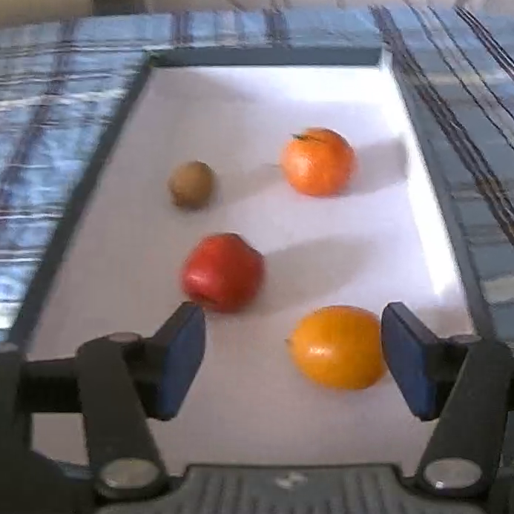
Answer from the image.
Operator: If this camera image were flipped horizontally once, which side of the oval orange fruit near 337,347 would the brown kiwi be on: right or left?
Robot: right
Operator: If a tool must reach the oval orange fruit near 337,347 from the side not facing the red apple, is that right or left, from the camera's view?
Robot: right
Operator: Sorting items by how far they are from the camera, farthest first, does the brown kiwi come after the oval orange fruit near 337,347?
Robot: no
